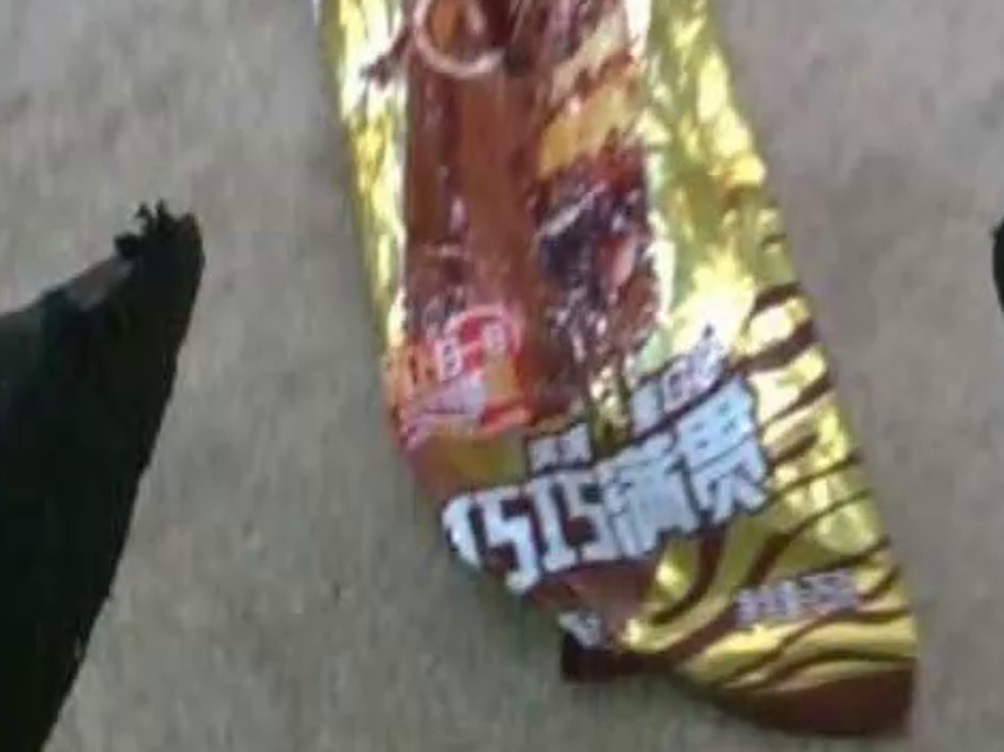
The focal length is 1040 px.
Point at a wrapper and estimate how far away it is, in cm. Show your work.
Location: (562, 135)
Edge pixels: (354, 204), (733, 85)
Size in pixels = √((733 − 354)² + (204 − 85)²) = 397 px
Actual size ≈ 7.1 cm
Distance from the camera = focal length × actual size / size in pixels = 1040 × 7.1 / 397 = 18.6 cm
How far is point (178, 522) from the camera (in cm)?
17.6
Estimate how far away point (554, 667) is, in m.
0.170
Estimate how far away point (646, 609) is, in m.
0.165
